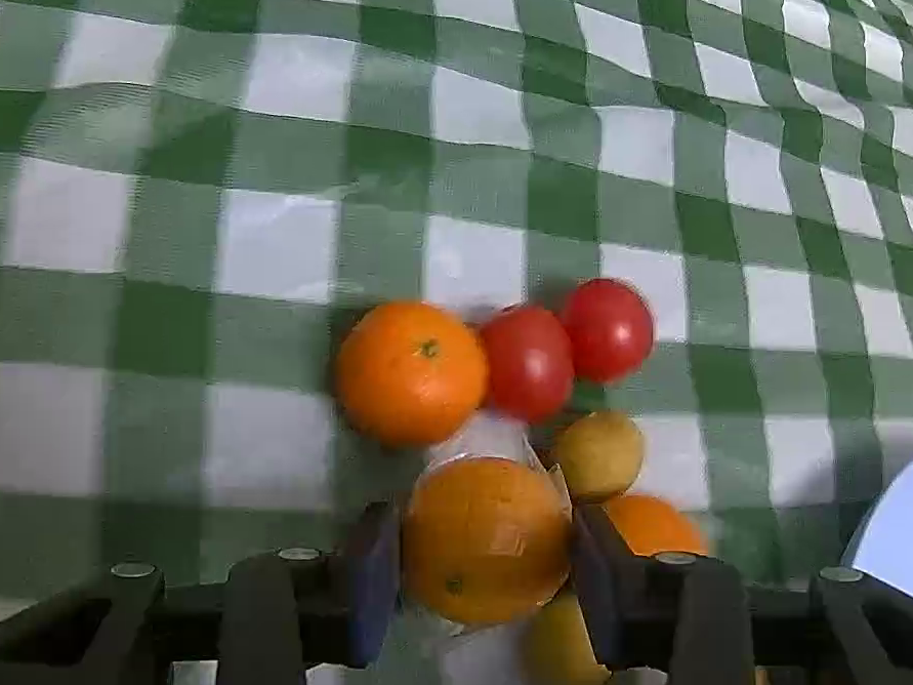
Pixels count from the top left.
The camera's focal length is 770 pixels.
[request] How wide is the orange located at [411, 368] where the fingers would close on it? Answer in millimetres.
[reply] Roughly 38 mm
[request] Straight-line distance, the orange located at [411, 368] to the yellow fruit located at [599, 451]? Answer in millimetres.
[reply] Roughly 62 mm
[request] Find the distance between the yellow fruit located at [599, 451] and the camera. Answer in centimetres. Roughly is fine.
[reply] Roughly 21 cm
